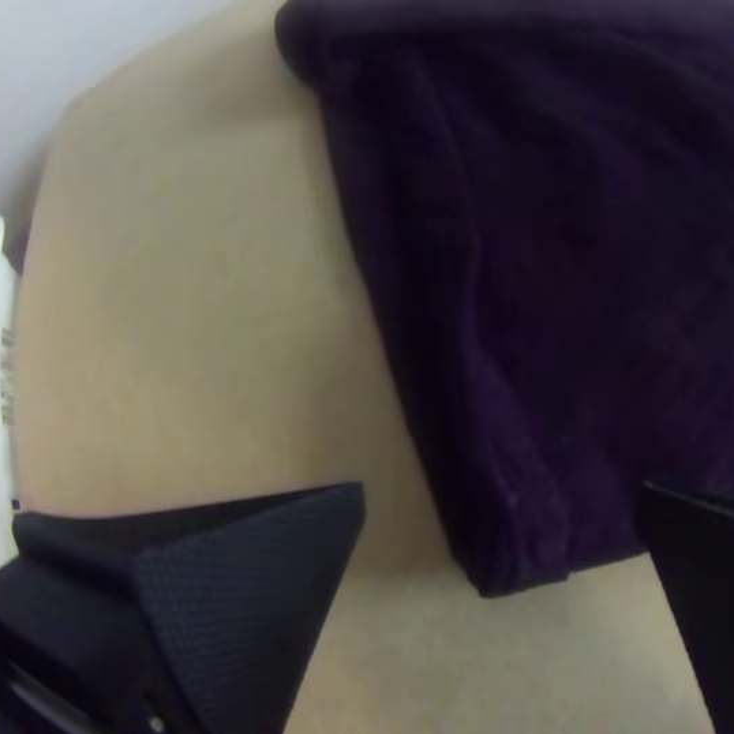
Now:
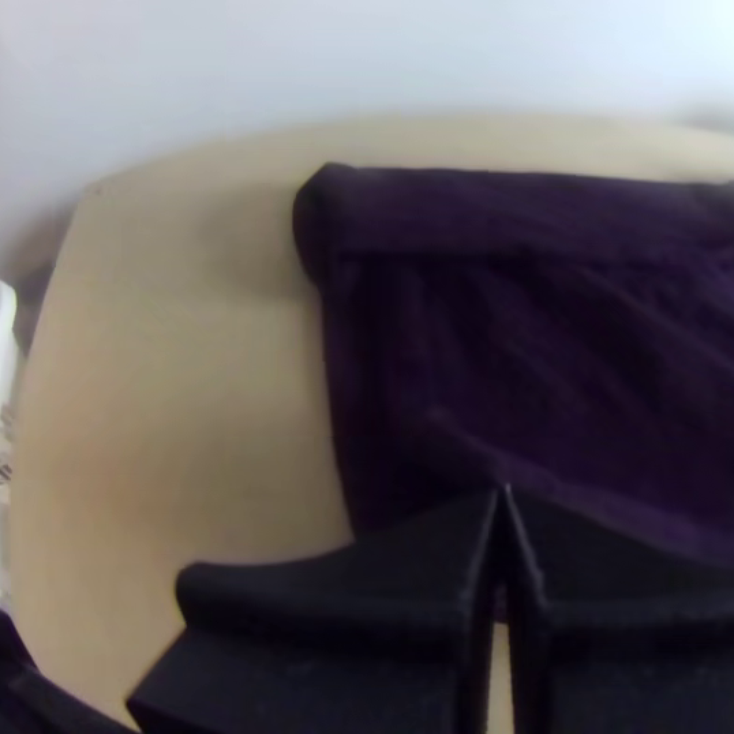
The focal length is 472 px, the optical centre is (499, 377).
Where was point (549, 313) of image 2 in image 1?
[579, 75]
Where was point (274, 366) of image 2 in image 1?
[275, 178]
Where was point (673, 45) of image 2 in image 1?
out of view
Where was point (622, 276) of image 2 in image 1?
[655, 43]
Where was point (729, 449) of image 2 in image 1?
out of view
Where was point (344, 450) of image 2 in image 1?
[362, 239]
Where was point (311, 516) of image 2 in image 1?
[330, 319]
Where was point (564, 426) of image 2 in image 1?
[617, 181]
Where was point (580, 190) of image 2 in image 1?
out of view
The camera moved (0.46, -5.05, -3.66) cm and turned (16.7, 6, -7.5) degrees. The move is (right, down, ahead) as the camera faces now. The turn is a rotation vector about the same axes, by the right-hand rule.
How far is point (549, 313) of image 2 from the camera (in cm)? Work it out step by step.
In image 1: (579, 75)
Lens distortion: too large to triangulate
Estimated depth: about 30.1 cm
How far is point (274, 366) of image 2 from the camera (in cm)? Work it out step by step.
In image 1: (275, 178)
Lens distortion: too large to triangulate
Estimated depth: about 25.8 cm
